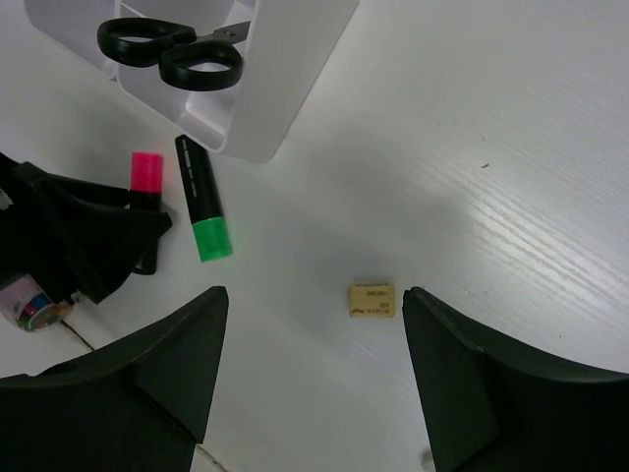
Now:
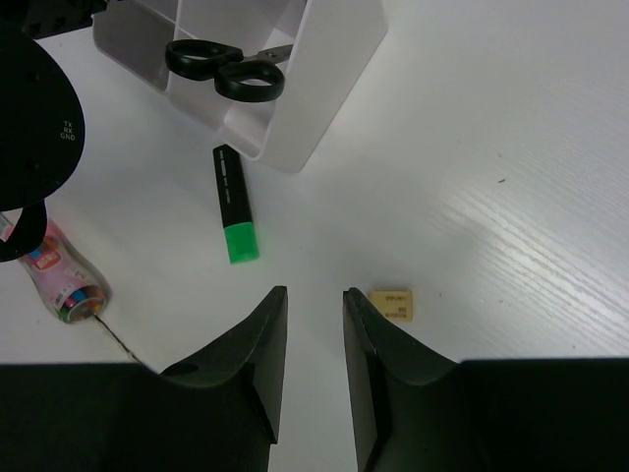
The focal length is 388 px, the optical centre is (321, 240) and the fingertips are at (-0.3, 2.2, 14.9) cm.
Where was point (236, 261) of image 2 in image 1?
[207, 258]
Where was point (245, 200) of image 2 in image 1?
[213, 193]
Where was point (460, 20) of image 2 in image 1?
out of view
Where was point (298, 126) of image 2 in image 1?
[264, 112]
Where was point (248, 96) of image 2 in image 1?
[200, 85]
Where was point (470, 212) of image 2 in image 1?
[453, 201]
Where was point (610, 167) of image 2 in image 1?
[598, 149]
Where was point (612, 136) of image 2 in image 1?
[599, 115]
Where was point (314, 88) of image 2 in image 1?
[278, 70]
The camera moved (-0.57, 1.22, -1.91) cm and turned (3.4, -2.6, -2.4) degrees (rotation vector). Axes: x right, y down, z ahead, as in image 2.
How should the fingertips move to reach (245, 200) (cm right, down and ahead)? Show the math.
Match in image 1: (213, 193)
Lens distortion: small
Without the rotation = (213, 193) rotated by (-3.4, 2.6, 2.4) degrees = (234, 213)
Shift in y = 213 - 200 = 13 px
Pixels from centre = 213 - 240 = -27 px
Depth = (focal length * move down - pixels from centre * move ahead) / shift = (388 * 1.22 - (-27) * (-1.91)) / 13 = (473.36 - 51.57) / 13 = 421.79 / 13 = 32.4 cm
Right of the camera = (x - centre x) * depth / focal length = (245 - 321) * 32.4 / 388 = -6.3 cm
Down from the camera = (y - centre y) * depth / focal length = (200 - 240) * 32.4 / 388 = -3.3 cm
Offset = (right, down, depth) - fingertips = (-6.3, -3.3, 32.4) - (-0.3, 2.2, 14.9) = (-6.0, -5.5, 17.5) cm
Between the fingers? no
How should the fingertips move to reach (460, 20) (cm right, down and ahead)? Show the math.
Match in image 1: out of view, so can't triangulate
Depth by eye ~ 28.0 cm
Right of the camera ~ 10.2 cm
Down from the camera ~ -16.1 cm
Offset = (right, down, depth) - fingertips = (10.2, -16.1, 28.0) - (-0.3, 2.2, 14.9) = (10.5, -18.3, 13.1) cm
Between the fingers? no
